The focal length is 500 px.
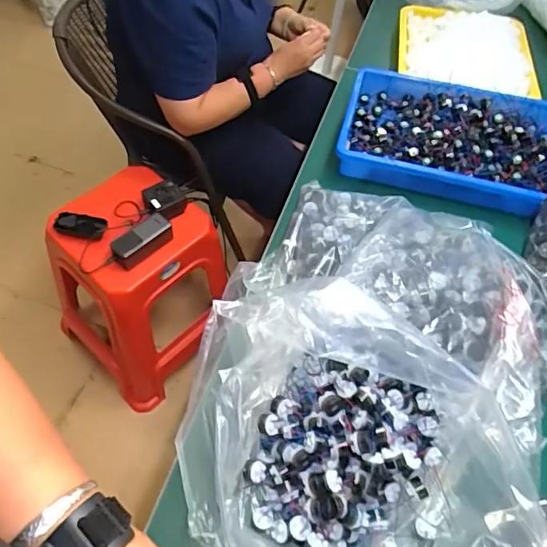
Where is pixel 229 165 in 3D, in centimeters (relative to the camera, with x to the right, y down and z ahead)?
(-12.3, -30.6, 139.5)

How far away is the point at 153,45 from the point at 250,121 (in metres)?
0.294

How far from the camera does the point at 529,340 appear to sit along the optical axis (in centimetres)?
58.7

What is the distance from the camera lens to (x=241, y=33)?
118.3 cm

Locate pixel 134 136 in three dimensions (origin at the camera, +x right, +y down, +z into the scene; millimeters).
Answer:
(-346, -343, 1213)

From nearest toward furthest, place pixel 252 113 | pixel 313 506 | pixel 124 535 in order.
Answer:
pixel 124 535
pixel 313 506
pixel 252 113

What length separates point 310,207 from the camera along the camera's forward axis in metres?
0.748

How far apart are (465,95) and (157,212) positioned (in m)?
0.647

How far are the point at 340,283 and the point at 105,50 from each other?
1.111m

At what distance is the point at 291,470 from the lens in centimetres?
54.9

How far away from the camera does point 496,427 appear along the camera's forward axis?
555 millimetres

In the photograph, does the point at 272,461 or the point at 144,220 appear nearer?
the point at 272,461

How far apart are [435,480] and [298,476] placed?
144mm

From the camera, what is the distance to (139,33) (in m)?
1.105

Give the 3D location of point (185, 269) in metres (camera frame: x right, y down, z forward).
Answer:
(-0.199, -0.011, 1.130)

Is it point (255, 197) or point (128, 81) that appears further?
point (255, 197)

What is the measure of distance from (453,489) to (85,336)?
3.520 ft

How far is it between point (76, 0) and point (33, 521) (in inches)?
52.77

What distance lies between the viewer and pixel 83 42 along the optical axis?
1286 millimetres

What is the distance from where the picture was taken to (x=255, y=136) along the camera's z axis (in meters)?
1.293

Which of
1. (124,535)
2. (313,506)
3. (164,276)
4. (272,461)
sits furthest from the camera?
(164,276)

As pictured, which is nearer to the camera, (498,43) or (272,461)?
(272,461)

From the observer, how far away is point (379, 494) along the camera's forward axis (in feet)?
1.822
